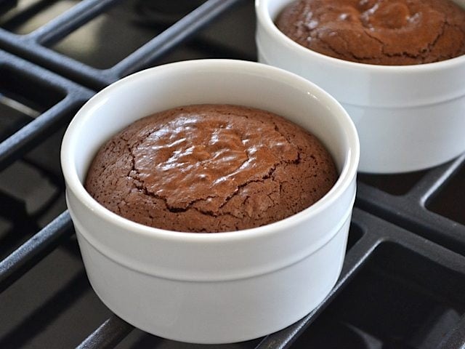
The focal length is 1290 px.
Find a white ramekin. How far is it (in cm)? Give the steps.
Location: (218, 260)
Opposite edges: (194, 62), (227, 341)
Span in the image = sqrt((227 - 194)^2 + (341 - 62)^2) = 281 px
Actual span ≈ 8.9 cm
Distance from the camera = focal length * actual span / span in the image = 1290 * 8.9 / 281 = 40.9 cm
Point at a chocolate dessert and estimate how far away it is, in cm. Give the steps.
Location: (209, 170)
Opposite edges: (87, 174), (333, 166)
Span in the image = sqrt((333 - 87)^2 + (174 - 166)^2) = 246 px
Actual span ≈ 8.2 cm
Distance from the camera = focal length * actual span / span in the image = 1290 * 8.2 / 246 = 43.0 cm
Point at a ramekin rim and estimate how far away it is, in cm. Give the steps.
Location: (221, 235)
Opposite edges: (62, 168), (359, 155)
Span in the image = sqrt((359 - 62)^2 + (168 - 155)^2) = 297 px
Actual span ≈ 9.3 cm
Distance from the camera = focal length * actual span / span in the image = 1290 * 9.3 / 297 = 40.4 cm
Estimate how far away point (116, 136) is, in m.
0.450
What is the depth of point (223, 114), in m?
0.454
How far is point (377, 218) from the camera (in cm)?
45.2
